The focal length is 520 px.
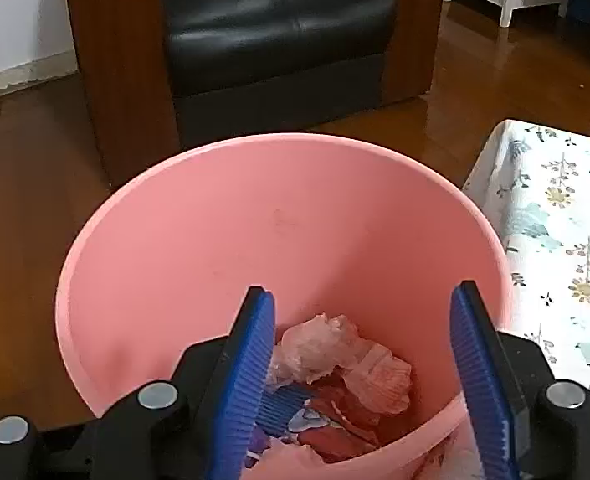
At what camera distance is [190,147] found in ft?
3.66

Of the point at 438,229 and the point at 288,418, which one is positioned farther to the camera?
the point at 288,418

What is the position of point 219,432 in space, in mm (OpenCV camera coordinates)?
(-13, 32, 81)

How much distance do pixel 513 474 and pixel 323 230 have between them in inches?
11.54

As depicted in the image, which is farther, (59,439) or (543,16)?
(543,16)

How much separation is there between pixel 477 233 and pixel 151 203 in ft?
0.61

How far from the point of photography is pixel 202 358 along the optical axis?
0.327 ft

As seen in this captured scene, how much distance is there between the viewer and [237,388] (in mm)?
93

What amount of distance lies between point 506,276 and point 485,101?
1.29 meters

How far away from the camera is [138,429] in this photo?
77mm

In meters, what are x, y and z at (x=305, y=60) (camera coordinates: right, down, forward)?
(0.017, -0.388, 1.078)

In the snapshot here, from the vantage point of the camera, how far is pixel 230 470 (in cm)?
8.3

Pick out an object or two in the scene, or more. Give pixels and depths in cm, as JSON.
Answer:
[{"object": "pink plastic bin", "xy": [210, 249], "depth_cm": 34.8}]

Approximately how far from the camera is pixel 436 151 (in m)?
1.20

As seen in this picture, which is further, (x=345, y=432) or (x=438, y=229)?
(x=345, y=432)

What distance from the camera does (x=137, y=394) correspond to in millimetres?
85

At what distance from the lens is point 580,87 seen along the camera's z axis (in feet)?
4.75

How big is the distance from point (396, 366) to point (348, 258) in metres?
0.09
